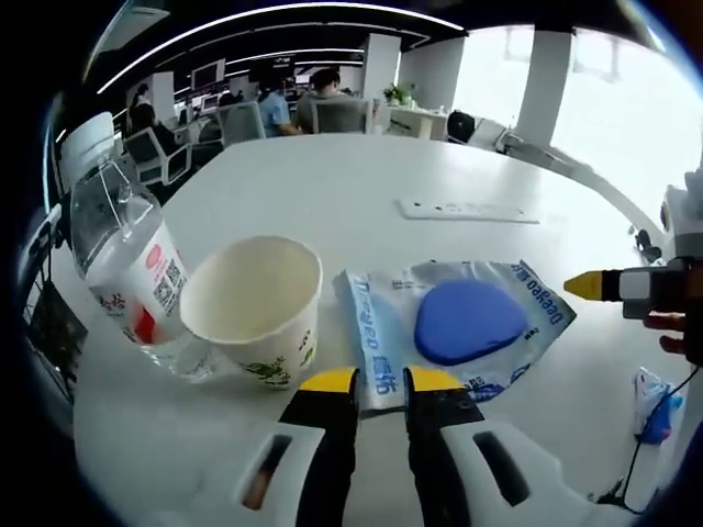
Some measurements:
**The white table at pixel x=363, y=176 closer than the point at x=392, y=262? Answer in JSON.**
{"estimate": false}

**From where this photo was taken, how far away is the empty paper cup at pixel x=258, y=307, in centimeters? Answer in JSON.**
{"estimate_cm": 13.9}

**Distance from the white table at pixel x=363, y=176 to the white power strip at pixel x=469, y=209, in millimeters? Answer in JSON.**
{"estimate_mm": 203}

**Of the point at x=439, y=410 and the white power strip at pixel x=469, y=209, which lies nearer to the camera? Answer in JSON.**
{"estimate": "point at x=439, y=410"}

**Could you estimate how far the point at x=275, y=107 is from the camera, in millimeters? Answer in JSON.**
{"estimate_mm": 1281}

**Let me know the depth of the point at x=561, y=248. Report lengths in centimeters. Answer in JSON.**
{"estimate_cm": 31.5}

